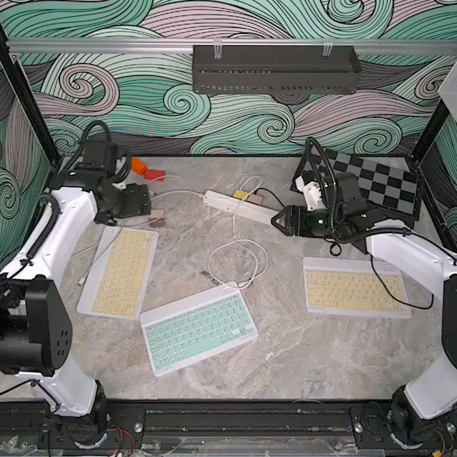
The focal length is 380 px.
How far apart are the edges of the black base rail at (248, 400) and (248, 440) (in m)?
0.068
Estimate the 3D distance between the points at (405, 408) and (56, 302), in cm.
60.8
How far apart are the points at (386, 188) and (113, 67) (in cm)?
84.4
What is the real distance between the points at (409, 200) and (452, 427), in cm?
55.2
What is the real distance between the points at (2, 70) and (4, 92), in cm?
5.8
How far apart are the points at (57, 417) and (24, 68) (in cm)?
86.3
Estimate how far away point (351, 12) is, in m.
0.926
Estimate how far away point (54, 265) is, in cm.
49.6
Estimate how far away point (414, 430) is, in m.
0.653
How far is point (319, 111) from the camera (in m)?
1.159
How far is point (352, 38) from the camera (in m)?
0.973
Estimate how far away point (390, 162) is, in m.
1.234
